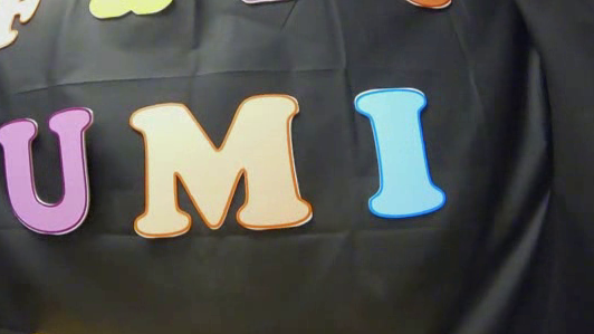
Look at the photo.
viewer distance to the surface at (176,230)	747 mm
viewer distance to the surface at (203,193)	767 mm
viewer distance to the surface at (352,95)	873 mm
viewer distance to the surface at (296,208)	765 mm
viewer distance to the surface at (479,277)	789 mm
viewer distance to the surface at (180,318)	739 mm
